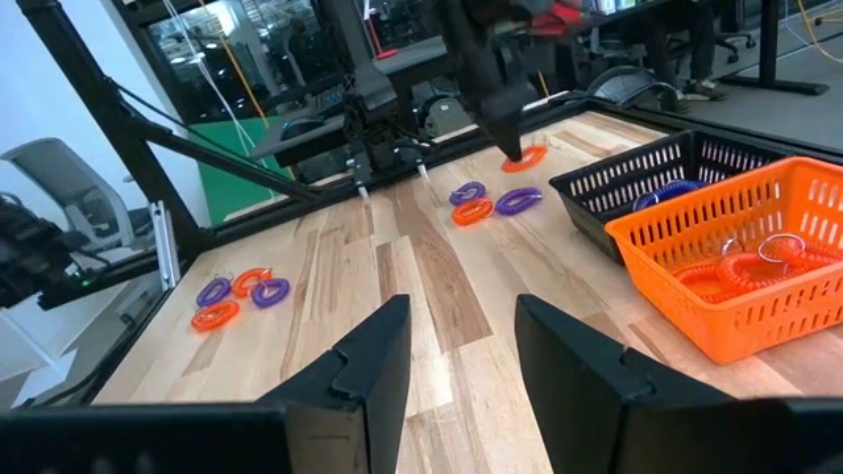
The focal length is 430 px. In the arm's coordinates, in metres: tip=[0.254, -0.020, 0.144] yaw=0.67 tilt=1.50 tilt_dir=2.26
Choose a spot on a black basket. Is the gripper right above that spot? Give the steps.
Black basket: pixel (692, 156)
Where the gripper would land: below the image
Gap right in the image ≈ 0.220 m
Gap up in the image ≈ 0.318 m
Image right, in the arm's axes = (cos(yaw), sin(yaw)) = (cos(0.67), sin(0.67)) = (0.784, 0.621)
Image up, in the arm's axes = (-sin(yaw), cos(yaw)) = (-0.621, 0.784)
Move = gap right × image right + gap up × image up = 0.220 × (0.784, 0.621) + 0.318 × (-0.621, 0.784) = (-0.025, 0.386) m
Target = tip + move = (0.254, -0.020) + (-0.025, 0.386) = (0.229, 0.366) m
Length of the move = √((-0.025)² + 0.386²) = 0.387 m
Lined up (within 0.02 m)? 0.387 ≥ 0.02, so no
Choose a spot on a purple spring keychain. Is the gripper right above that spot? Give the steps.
Purple spring keychain: pixel (519, 199)
Where the gripper would land: below the image
Gap right in the image ≈ 0.057 m
Gap up in the image ≈ 0.401 m
Image right, in the arm's axes = (cos(yaw), sin(yaw)) = (cos(0.67), sin(0.67)) = (0.784, 0.621)
Image up, in the arm's axes = (-sin(yaw), cos(yaw)) = (-0.621, 0.784)
Move = gap right × image right + gap up × image up = 0.057 × (0.784, 0.621) + 0.401 × (-0.621, 0.784) = (-0.204, 0.350) m
Target = tip + move = (0.254, -0.020) + (-0.204, 0.350) = (0.050, 0.330) m
Length of the move = √((-0.204)² + 0.350²) = 0.405 m
Lined up (within 0.02 m)? 0.405 ≥ 0.02, so no
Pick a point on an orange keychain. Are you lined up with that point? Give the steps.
Orange keychain: pixel (472, 211)
Where the gripper would land: below the image
Gap right in the image ≈ -0.001 m
Gap up in the image ≈ 0.401 m
Image right, in the arm's axes = (cos(yaw), sin(yaw)) = (cos(0.67), sin(0.67)) = (0.784, 0.621)
Image up, in the arm's axes = (-sin(yaw), cos(yaw)) = (-0.621, 0.784)
Move = gap right × image right + gap up × image up = -0.001 × (0.784, 0.621) + 0.401 × (-0.621, 0.784) = (-0.250, 0.314) m
Target = tip + move = (0.254, -0.020) + (-0.250, 0.314) = (0.004, 0.294) m
Length of the move = √((-0.250)² + 0.314²) = 0.401 m
Lined up (within 0.02 m)? 0.401 ≥ 0.02, so no
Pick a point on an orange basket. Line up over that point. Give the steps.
Orange basket: pixel (783, 198)
Where the gripper would land: below the image
Gap right in the image ≈ 0.225 m
Gap up in the image ≈ 0.206 m
Image right, in the arm's axes = (cos(yaw), sin(yaw)) = (cos(0.67), sin(0.67)) = (0.784, 0.621)
Image up, in the arm's axes = (-sin(yaw), cos(yaw)) = (-0.621, 0.784)
Move = gap right × image right + gap up × image up = 0.225 × (0.784, 0.621) + 0.206 × (-0.621, 0.784) = (0.048, 0.301) m
Target = tip + move = (0.254, -0.020) + (0.048, 0.301) = (0.302, 0.281) m
Length of the move = √(0.048² + 0.301²) = 0.305 m
Already lined up (within 0.02 m)? 0.305 ≥ 0.02, so no
